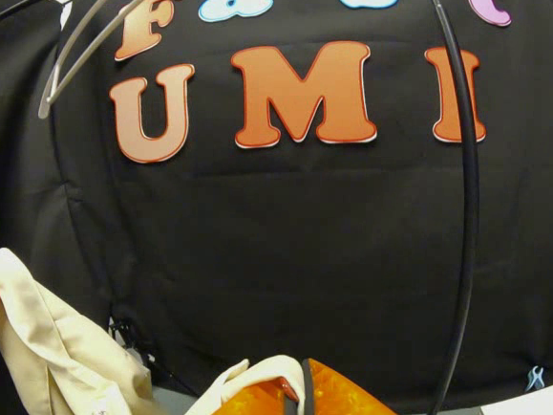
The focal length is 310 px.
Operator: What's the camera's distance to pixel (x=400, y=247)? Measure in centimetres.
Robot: 76.5
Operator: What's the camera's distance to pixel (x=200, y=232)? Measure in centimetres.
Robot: 87.8
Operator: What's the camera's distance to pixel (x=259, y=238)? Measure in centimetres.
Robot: 84.0
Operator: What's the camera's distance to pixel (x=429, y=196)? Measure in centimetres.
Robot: 73.3
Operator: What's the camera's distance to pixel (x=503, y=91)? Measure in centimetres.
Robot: 65.8
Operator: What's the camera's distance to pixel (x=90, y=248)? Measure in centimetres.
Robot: 94.1
